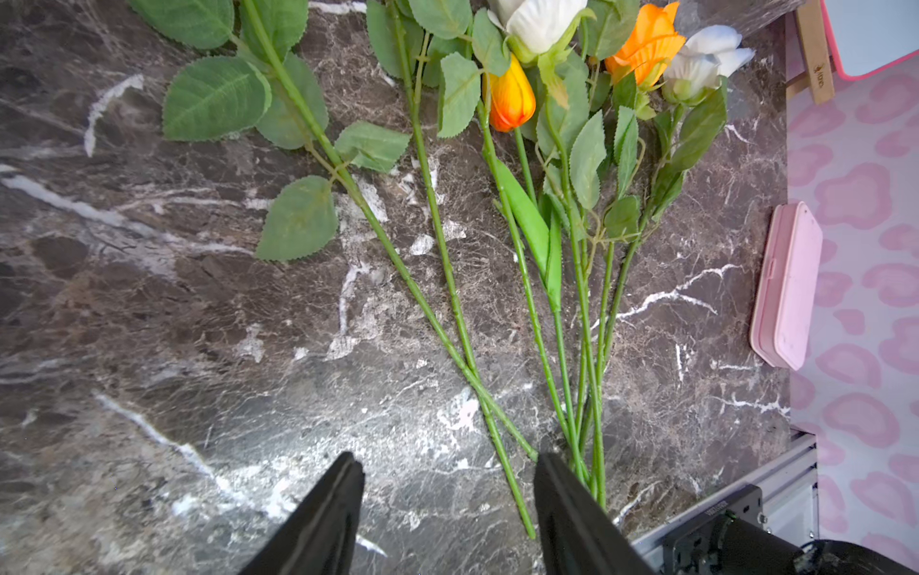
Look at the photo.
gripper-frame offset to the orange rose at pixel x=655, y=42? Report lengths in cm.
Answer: right 16.2; up 13.4; forward 24.1
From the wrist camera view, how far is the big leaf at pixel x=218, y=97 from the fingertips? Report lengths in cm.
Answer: 19.1
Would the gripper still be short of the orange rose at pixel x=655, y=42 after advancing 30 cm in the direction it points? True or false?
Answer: False
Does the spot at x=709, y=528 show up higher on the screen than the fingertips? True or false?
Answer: False
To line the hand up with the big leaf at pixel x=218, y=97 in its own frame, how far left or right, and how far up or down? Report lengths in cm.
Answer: left 11.4; up 9.5
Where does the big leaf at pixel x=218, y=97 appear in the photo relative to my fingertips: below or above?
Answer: Above
